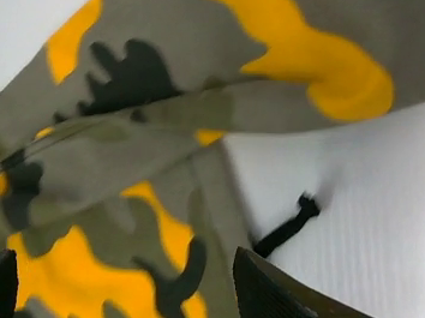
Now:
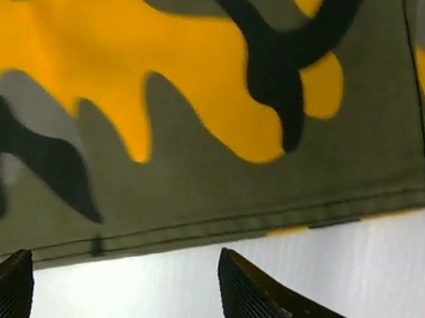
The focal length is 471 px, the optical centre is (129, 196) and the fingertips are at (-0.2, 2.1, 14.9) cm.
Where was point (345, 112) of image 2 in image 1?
out of view
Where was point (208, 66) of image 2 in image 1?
[135, 298]
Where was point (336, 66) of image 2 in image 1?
[200, 300]
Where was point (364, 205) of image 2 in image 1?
out of view
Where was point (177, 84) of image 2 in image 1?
[120, 308]
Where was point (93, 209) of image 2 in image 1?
out of view
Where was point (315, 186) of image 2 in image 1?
out of view
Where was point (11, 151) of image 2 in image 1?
out of view
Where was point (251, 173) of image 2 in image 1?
out of view
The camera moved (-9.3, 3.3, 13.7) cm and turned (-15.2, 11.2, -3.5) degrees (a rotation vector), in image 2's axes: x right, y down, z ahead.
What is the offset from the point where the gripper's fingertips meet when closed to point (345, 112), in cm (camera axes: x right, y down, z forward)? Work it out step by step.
Match in image 1: out of view, so can't triangulate
Depth ≈ 17.6 cm
Right of the camera = (x - centre x) · depth / focal length = (345 - 129) · 17.6 / 471 = 8.1 cm
Down from the camera = (y - centre y) · depth / focal length = (112 - 196) · 17.6 / 471 = -3.1 cm
Offset = (right, down, depth) - fingertips = (8.1, -3.1, 17.6) - (-0.2, 2.1, 14.9) = (8.3, -5.2, 2.7) cm
Between the fingers? no
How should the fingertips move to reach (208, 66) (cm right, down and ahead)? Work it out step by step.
Match in image 1: (135, 298)
Lens distortion: small
With the camera's turn undone = (135, 298) rotated by (15.2, -11.2, 3.5) degrees = (40, 169)
Shift in x = 40 - 208 = -168 px
Pixels from centre = 40 - 129 = -89 px
Depth = (focal length · move right - pixels from centre · move ahead) / shift = (471 · (-9.3) - (-89) · 13.7) / (-168) = (-4380.3 - (-1219.3)) / (-168) = -3161 / (-168) = 18.8 cm
Right of the camera = (x - centre x) · depth / focal length = (208 - 129) · 18.8 / 471 = 3.2 cm
Down from the camera = (y - centre y) · depth / focal length = (66 - 196) · 18.8 / 471 = -5.2 cm
Offset = (right, down, depth) - fingertips = (3.2, -5.2, 18.8) - (-0.2, 2.1, 14.9) = (3.4, -7.3, 3.9) cm
Between the fingers? no
